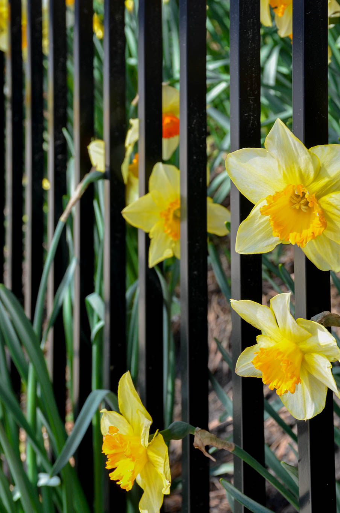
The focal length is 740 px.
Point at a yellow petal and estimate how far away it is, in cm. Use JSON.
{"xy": [133, 408], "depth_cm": 40.1}
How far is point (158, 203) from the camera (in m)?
0.493
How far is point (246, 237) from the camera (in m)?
0.378
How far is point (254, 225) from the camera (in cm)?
37.8
